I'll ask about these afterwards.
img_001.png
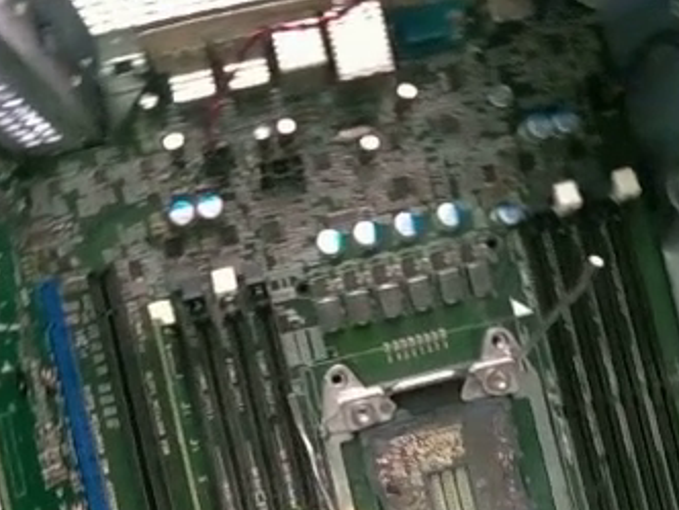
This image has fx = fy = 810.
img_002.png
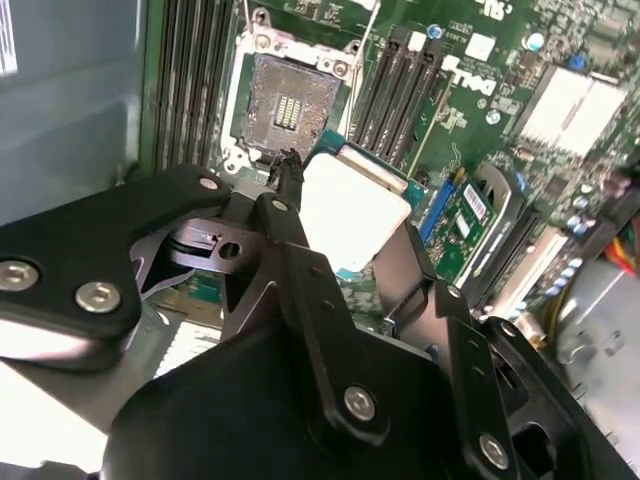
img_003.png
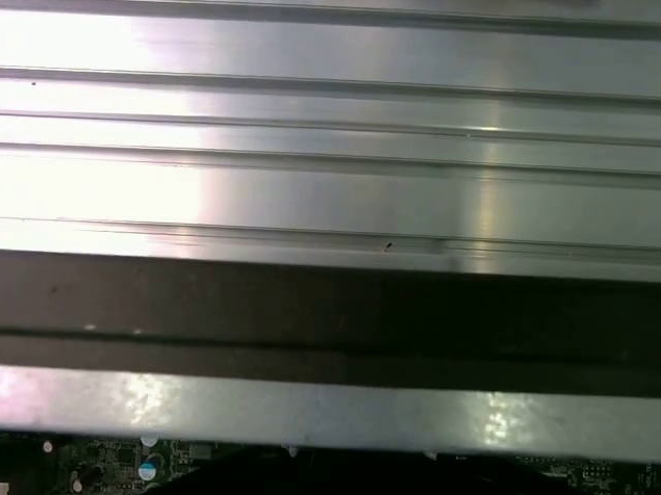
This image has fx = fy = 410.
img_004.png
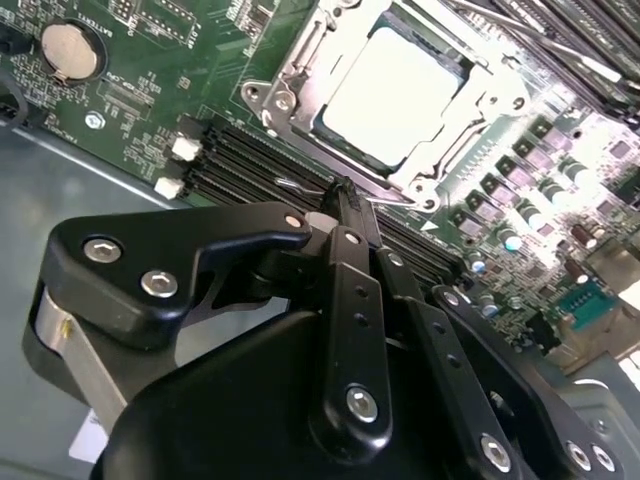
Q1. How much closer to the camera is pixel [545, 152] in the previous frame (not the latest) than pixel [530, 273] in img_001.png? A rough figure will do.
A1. 0.07 meters

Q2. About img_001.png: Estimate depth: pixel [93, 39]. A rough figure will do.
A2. 0.24 meters

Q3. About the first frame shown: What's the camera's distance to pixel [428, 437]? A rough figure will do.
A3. 0.27 meters

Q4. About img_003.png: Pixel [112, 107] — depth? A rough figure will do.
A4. 0.21 meters

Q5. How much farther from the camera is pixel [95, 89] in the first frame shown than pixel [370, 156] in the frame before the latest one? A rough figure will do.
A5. 0.05 meters

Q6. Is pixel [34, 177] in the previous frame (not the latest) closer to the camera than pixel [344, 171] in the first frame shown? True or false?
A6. true

